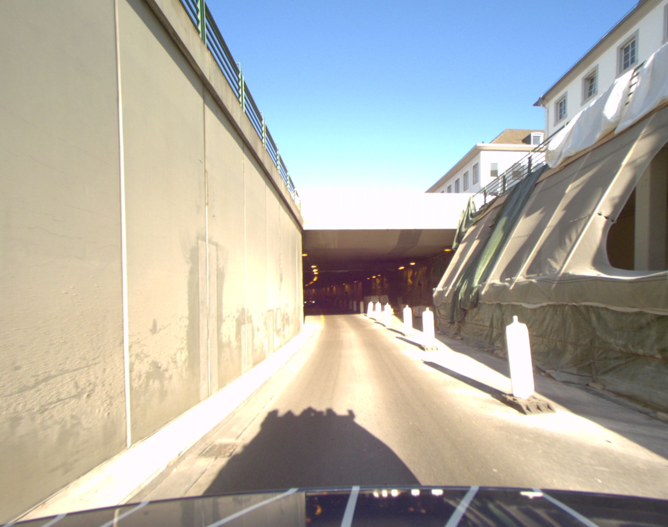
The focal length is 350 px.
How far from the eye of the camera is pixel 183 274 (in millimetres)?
4966

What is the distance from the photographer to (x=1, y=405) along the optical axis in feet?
7.91

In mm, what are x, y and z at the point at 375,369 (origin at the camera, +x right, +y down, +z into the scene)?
(1047, 2648, 8443)

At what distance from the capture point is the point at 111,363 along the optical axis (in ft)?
11.4

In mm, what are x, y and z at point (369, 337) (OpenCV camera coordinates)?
(1643, 3314, 15321)

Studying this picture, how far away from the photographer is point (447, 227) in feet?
57.7

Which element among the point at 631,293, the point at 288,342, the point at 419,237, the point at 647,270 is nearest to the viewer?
the point at 631,293

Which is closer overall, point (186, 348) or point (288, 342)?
point (186, 348)

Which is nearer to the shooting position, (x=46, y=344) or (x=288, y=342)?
(x=46, y=344)

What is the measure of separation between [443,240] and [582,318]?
13130mm

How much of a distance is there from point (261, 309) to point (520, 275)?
6.52 meters

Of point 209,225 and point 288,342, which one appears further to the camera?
point 288,342

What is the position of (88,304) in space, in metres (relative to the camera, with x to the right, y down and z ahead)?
(-2.17, 0.38, 3.27)

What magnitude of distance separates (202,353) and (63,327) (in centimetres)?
262

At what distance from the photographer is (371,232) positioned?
1793cm

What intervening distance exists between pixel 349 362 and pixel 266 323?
2531 millimetres

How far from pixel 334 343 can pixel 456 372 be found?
6.80 m

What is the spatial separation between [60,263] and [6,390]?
3.34ft

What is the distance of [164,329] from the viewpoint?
174 inches

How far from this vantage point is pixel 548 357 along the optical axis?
6.79 m

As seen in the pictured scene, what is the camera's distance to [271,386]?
7.13m

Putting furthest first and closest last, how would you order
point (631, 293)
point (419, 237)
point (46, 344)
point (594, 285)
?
point (419, 237) → point (594, 285) → point (631, 293) → point (46, 344)

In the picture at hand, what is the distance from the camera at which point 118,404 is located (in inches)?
138
